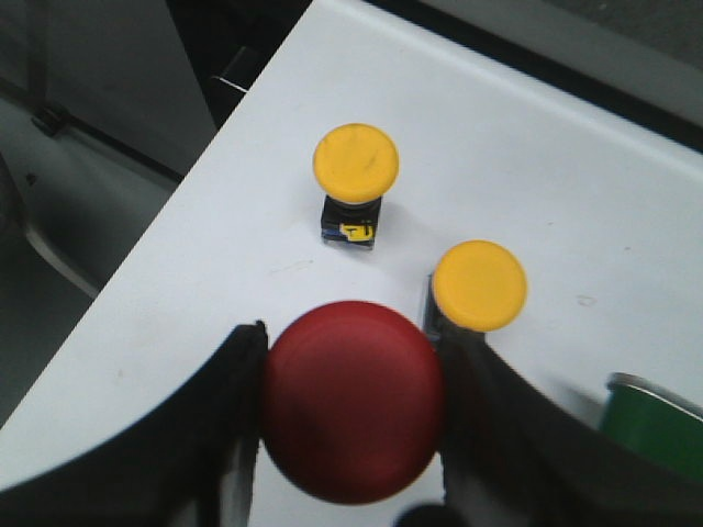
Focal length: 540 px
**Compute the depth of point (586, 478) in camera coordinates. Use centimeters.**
~6.6 centimeters

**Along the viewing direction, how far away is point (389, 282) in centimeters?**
~29.5 centimeters

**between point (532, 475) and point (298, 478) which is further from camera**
point (298, 478)

